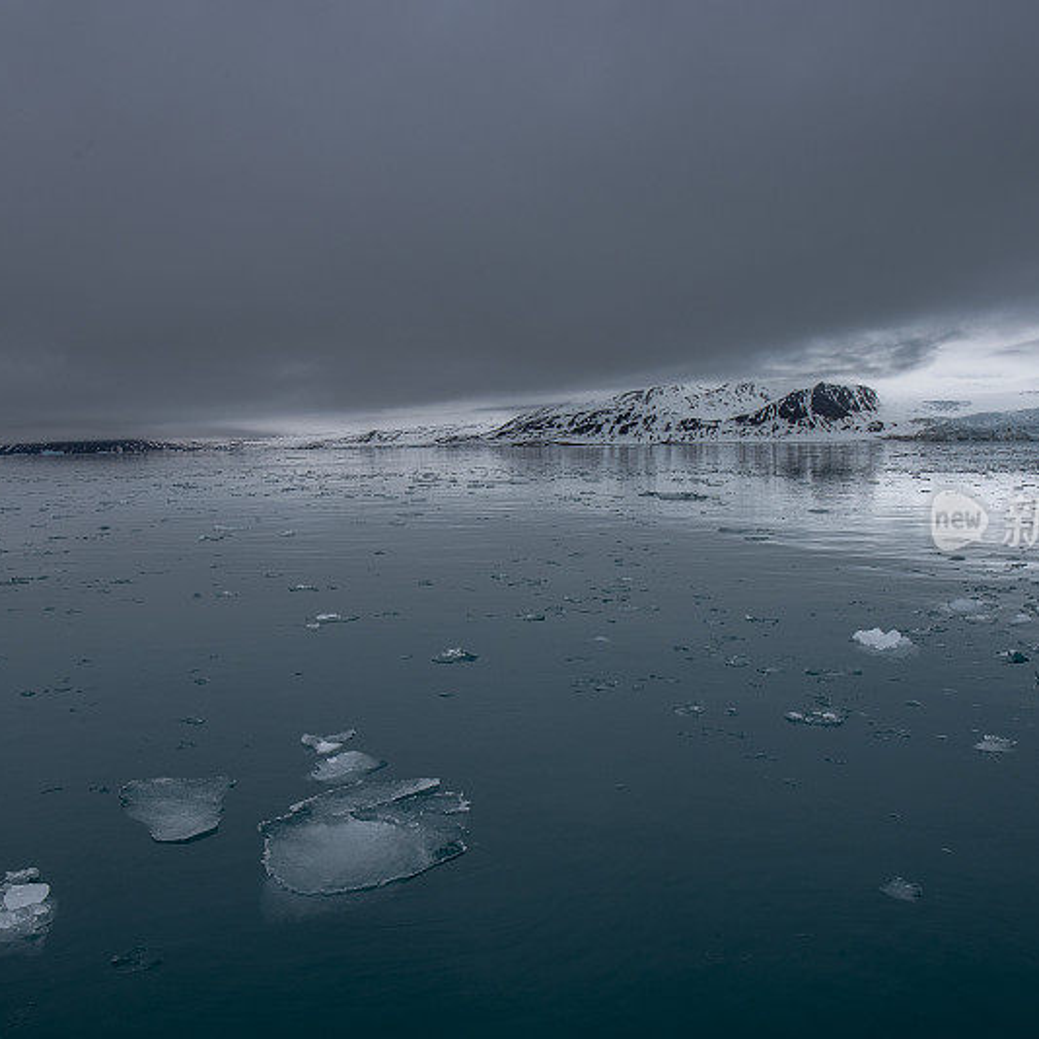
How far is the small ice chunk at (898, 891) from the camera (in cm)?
479.3
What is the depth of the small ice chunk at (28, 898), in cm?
482.0
